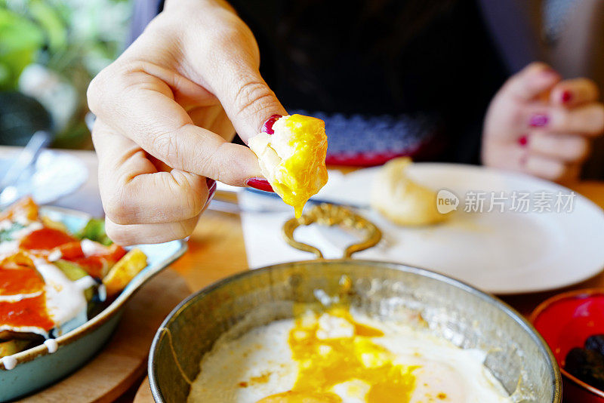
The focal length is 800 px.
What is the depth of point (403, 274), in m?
0.400
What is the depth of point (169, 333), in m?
0.357
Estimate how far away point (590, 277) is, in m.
0.453
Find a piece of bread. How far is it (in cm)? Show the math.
Position in the image: (294, 158)
Edge pixels: (289, 115), (298, 216)
Size in the image = √((298 − 289)² + (216 − 115)²) = 101 px
Physical size ≈ 4.0 cm
Depth = focal length × physical size ÷ size in the image = 800 × 4.0 ÷ 101 = 31.7 cm
